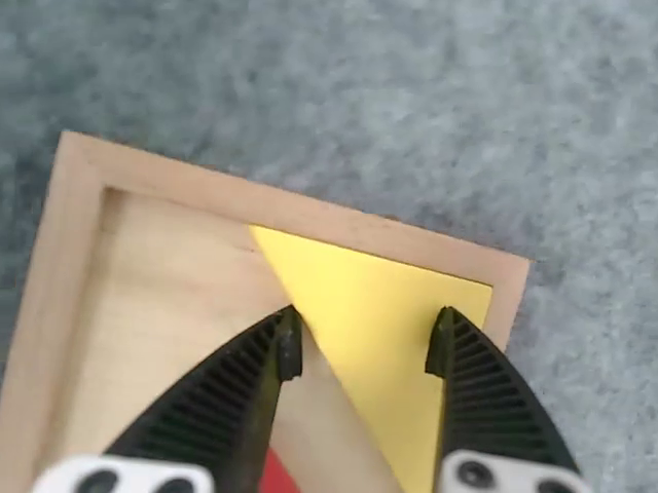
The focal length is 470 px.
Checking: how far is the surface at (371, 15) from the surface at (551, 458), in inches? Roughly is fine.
About 5 in apart.
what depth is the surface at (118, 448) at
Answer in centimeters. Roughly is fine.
Around 8 cm.
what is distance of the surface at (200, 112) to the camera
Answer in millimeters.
Its depth is about 125 mm.
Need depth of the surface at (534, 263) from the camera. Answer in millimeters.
Roughly 149 mm.
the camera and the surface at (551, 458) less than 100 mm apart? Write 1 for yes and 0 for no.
1
